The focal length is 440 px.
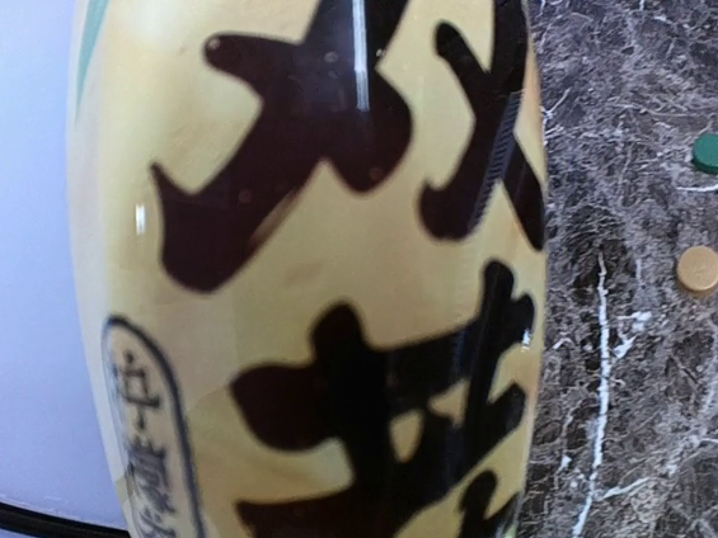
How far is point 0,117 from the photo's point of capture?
38.4 cm

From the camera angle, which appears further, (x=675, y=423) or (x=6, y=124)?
(x=6, y=124)

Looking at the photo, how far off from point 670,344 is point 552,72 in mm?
353

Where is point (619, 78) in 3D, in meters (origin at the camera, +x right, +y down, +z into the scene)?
(0.292, -0.212, 0.395)

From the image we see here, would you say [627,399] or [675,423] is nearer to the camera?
[675,423]

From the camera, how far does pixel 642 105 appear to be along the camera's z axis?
363mm

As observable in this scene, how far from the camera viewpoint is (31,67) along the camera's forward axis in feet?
1.31

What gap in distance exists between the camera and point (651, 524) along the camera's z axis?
0.21m

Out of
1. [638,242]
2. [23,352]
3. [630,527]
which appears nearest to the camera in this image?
[630,527]

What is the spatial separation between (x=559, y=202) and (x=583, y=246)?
0.06 meters

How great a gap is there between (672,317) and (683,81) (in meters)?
0.26

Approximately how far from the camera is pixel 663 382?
258mm

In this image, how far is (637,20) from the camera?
16.09 inches

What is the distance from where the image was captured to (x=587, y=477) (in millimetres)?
261

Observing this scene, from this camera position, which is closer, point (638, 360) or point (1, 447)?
point (638, 360)

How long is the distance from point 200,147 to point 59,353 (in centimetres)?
57.9

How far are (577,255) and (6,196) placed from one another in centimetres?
62.7

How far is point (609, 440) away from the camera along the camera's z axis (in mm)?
265

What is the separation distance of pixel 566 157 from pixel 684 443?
28.8 cm

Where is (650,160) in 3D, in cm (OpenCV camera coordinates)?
(27.2, -10.2, 33.7)

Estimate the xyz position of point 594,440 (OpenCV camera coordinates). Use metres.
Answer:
(0.175, 0.124, 0.272)

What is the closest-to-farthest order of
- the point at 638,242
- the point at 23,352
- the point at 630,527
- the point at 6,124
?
the point at 630,527
the point at 638,242
the point at 6,124
the point at 23,352

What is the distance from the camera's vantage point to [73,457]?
48.5 cm
